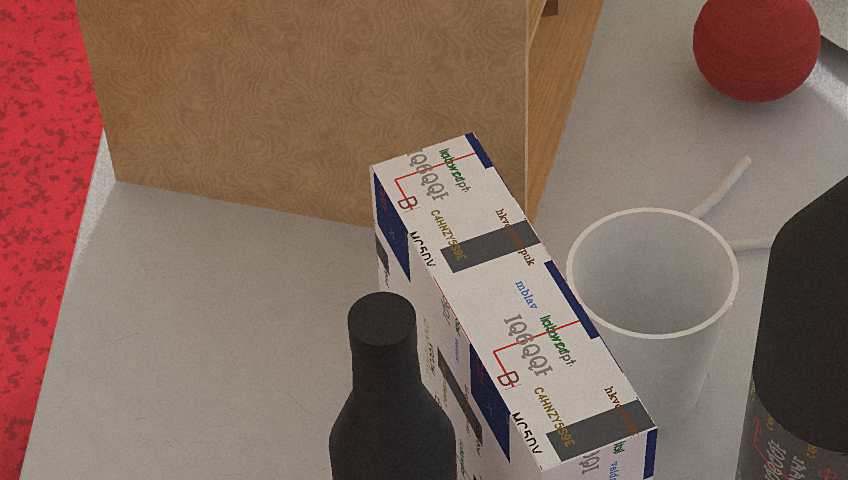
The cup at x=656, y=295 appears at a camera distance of 108 centimetres.
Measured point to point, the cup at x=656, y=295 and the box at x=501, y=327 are 19 centimetres apart.
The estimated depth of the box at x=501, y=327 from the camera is 92 centimetres.
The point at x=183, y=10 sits 107 centimetres from the camera.
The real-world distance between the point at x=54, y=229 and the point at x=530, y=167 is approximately 98 centimetres.
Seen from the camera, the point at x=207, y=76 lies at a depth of 111 centimetres.
